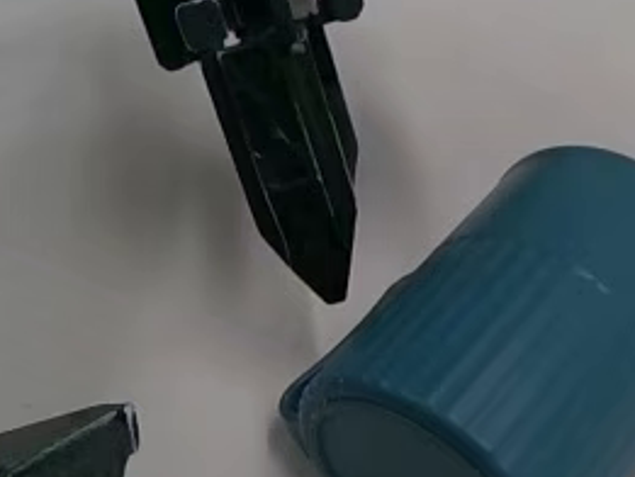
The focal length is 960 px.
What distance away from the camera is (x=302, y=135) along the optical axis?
0.25m

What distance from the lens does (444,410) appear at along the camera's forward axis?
201 mm

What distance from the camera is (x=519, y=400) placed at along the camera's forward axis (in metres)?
0.20

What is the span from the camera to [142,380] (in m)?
0.29

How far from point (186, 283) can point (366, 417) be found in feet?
0.39

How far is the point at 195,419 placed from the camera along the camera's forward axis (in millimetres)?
279

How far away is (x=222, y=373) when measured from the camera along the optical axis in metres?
0.29

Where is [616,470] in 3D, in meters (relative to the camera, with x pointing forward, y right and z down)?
(0.212, 0.068, 0.053)

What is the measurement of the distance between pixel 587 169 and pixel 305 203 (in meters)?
0.07

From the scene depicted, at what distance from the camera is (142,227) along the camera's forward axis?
0.34 metres

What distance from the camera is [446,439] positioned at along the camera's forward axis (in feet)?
0.65

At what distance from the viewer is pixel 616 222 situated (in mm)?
233

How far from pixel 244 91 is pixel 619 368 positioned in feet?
0.38

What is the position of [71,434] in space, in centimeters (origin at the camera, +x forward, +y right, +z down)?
(8.8, -2.2, 1.8)

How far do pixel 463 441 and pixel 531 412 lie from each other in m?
0.02

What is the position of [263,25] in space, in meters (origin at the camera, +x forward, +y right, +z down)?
(0.251, -0.013, -0.053)
